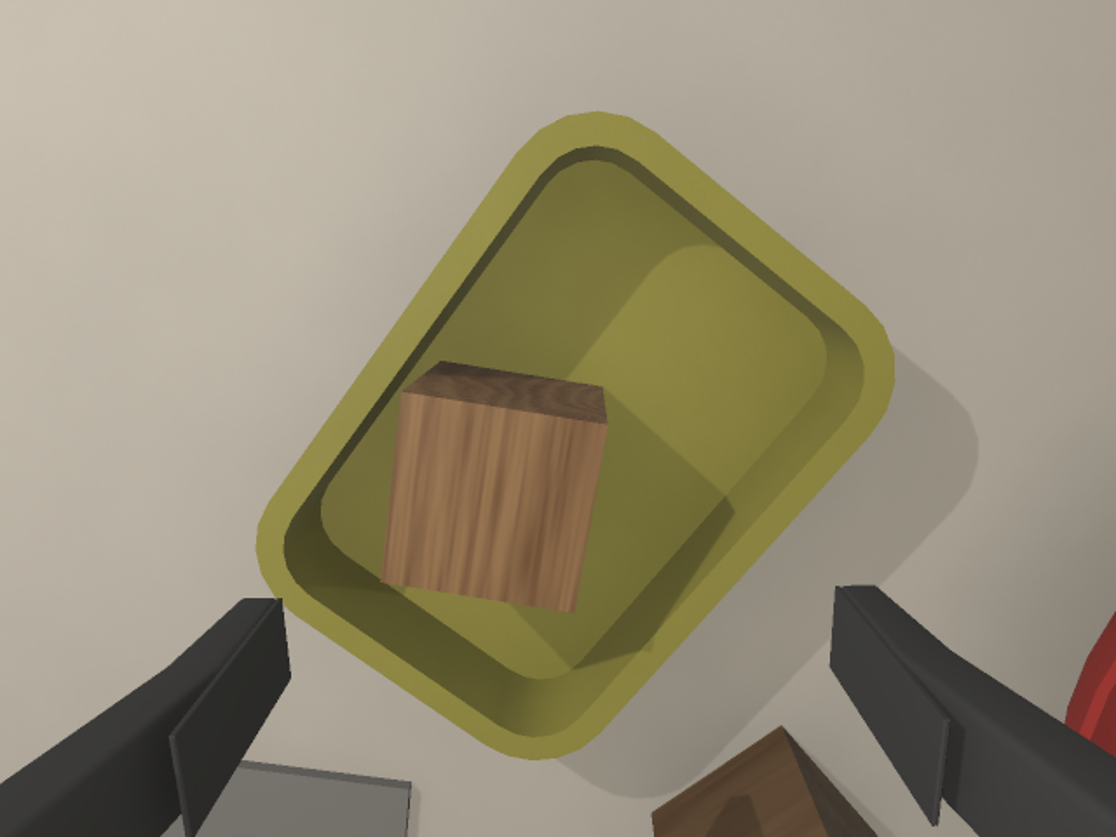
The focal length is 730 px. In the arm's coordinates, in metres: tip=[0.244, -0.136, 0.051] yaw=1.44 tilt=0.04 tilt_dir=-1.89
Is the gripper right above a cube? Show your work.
Cube: pixel (494, 485)
Going straight down, the gripper lands at: (566, 517)
Offset right in the picture ~ -0.016 m
Offset up in the picture ~ 0.008 m
Picture right, in the arm's axes = (cos(yaw), sin(yaw)) = (cos(1.44), sin(1.44)) = (0.130, 0.991)
Picture up, in the arm's axes = (-sin(yaw), cos(yaw)) = (-0.991, 0.130)
Move = offset right * picture right + offset up * picture up = -0.016 * (0.130, 0.991) + 0.008 * (-0.991, 0.130) = (-0.010, -0.015) m
Goal = tip + move = (0.244, -0.136) + (-0.010, -0.015) = (0.234, -0.151) m
Distance to move = sqrt((-0.010)**2 + (-0.015)**2) = 0.018 m
Lined up (within 0.02 m)? 0.018 < 0.02, so yes
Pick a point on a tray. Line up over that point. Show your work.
Tray: pixel (680, 440)
Going straight down, the gripper lands at: (566, 517)
Offset right in the picture ~ 0.029 m
Offset up in the picture ~ 0.006 m
Picture right, in the arm's axes = (cos(yaw), sin(yaw)) = (cos(1.44), sin(1.44)) = (0.130, 0.991)
Picture up, in the arm's axes = (-sin(yaw), cos(yaw)) = (-0.991, 0.130)
Move = offset right * picture right + offset up * picture up = 0.029 * (0.130, 0.991) + 0.006 * (-0.991, 0.130) = (-0.002, 0.030) m
Goal = tip + move = (0.244, -0.136) + (-0.002, 0.030) = (0.242, -0.106) m
Distance to move = sqrt((-0.002)**2 + 0.030**2) = 0.030 m
Lined up to begin with (within 0.02 m)? 0.030 >= 0.02, so no
